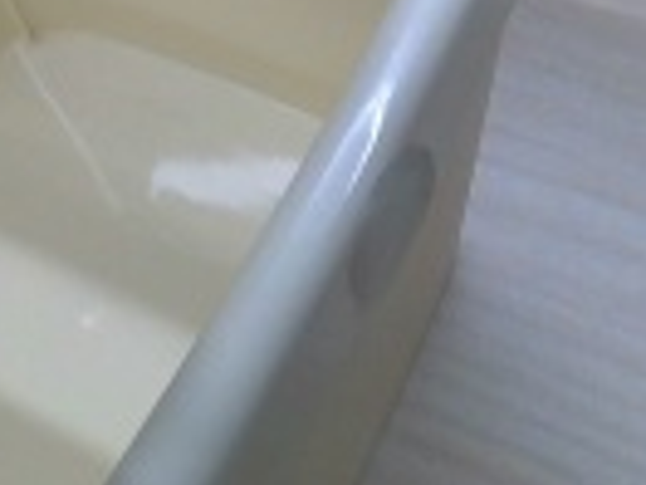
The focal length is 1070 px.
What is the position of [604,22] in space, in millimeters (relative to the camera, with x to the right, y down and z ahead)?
(76, -60, 289)

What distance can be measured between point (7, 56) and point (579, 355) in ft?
0.558

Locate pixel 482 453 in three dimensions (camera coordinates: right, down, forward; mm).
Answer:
(34, 46, 243)

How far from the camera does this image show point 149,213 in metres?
0.269

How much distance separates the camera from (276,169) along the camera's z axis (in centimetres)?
27.3

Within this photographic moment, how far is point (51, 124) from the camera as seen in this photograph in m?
0.280

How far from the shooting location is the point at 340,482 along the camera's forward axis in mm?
220

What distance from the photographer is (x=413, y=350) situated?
24.5 cm

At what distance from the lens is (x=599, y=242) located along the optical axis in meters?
0.262

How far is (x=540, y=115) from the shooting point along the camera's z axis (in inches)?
10.95

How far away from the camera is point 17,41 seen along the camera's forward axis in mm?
291

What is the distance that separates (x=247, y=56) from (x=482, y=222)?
0.072 m

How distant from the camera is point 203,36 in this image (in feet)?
0.880

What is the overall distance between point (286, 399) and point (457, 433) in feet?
0.473

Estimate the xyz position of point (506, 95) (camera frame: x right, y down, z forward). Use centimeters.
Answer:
(4.8, -3.9, 28.1)

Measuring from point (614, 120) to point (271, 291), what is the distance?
0.194 metres

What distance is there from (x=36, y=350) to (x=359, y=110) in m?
0.165
